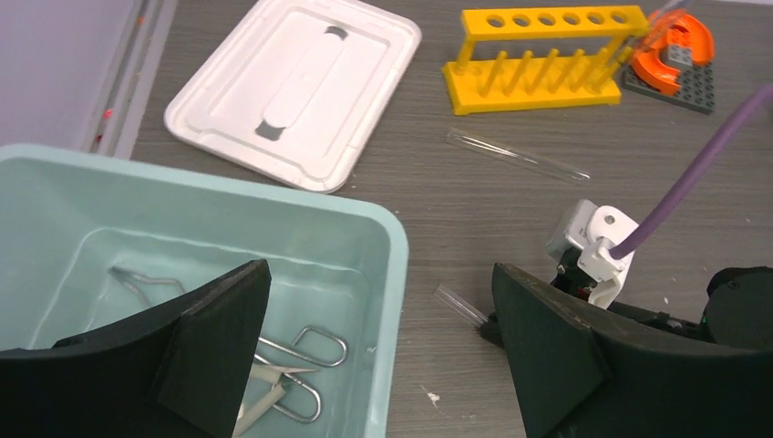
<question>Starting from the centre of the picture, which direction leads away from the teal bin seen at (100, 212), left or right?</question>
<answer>Right</answer>
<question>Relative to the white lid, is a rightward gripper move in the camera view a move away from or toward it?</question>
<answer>Away from</answer>
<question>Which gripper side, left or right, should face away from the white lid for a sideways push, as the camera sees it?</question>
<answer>Right</answer>
